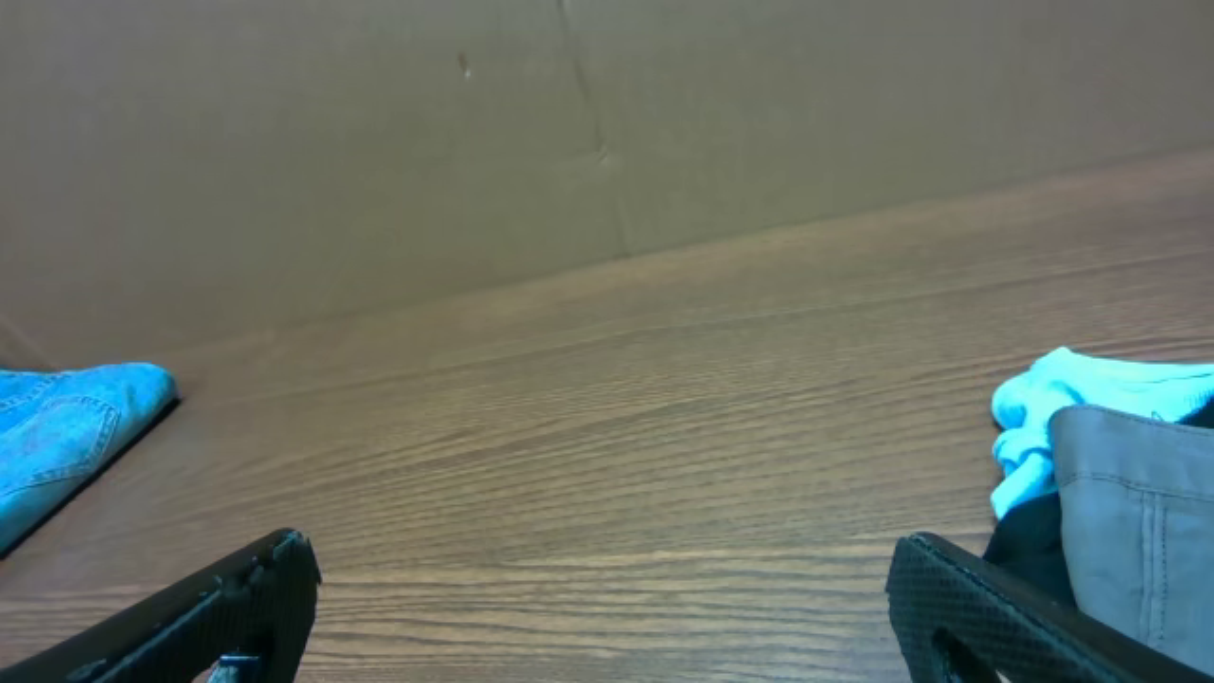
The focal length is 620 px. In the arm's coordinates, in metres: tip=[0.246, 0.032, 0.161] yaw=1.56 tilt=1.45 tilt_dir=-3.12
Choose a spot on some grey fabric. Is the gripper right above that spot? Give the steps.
Grey fabric: at (1131, 461)
Going straight down, the gripper lands: below the picture
Offset right in the picture ≈ 0.176 m
Offset up in the picture ≈ 0.116 m
Picture right, in the arm's axes = (cos(yaw), sin(yaw)) = (cos(1.56), sin(1.56)) = (0.011, 1.000)
Picture up, in the arm's axes = (-sin(yaw), cos(yaw)) = (-1.000, 0.011)
Move = offset right × picture right + offset up × picture up = 0.176 × (0.011, 1.000) + 0.116 × (-1.000, 0.011) = (-0.114, 0.177) m
Goal = tip + move = (0.246, 0.032) + (-0.114, 0.177) = (0.132, 0.209) m
Length of the move = √((-0.114)² + 0.177²) = 0.211 m
Lined up (within 0.02 m)? 0.211 ≥ 0.02, so no
